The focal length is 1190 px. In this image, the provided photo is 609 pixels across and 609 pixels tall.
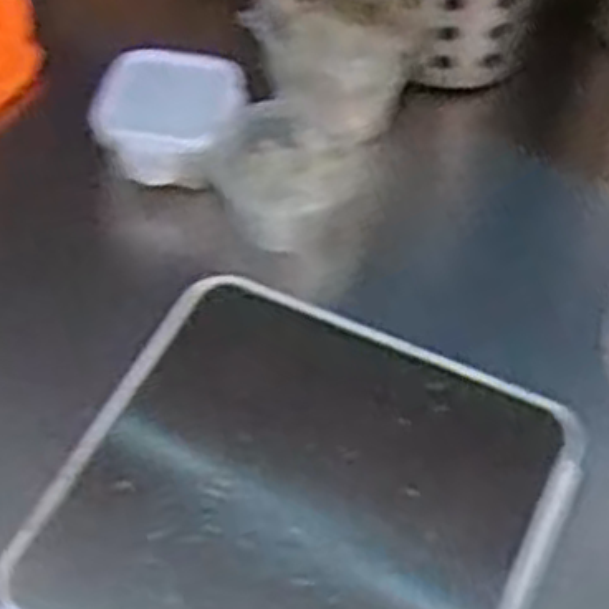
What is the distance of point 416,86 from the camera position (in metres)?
0.59

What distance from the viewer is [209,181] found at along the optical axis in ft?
1.77

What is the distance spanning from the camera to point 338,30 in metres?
0.55

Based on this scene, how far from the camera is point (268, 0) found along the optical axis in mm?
548

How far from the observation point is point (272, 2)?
1.793ft

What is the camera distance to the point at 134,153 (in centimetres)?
52.4

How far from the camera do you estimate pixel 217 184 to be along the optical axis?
21.23 inches

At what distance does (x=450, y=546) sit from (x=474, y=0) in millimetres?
272

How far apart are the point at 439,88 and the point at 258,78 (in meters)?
0.10

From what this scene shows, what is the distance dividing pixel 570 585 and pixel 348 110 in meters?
0.22

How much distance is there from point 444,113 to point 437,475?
0.18 metres

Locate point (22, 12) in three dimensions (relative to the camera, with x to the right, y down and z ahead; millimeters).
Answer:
(-143, -149, 593)

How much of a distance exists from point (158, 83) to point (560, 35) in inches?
8.15

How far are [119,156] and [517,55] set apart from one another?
21.2cm

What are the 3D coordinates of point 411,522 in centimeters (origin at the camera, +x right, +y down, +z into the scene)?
(5.3, 11.0, 61.2)

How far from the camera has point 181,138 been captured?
529 mm

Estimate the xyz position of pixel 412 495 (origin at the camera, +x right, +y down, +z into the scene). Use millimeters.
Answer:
(54, 95, 605)

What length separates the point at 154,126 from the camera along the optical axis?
0.53 meters
